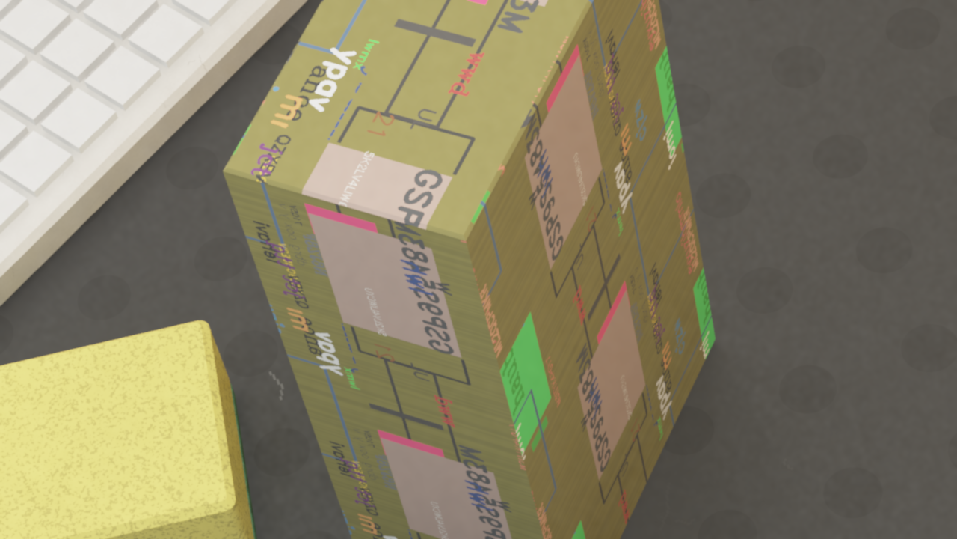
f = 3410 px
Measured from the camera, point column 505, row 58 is 30.5 in away.
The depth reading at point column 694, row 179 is 38.4 in.
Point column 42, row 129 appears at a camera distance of 39.5 in.
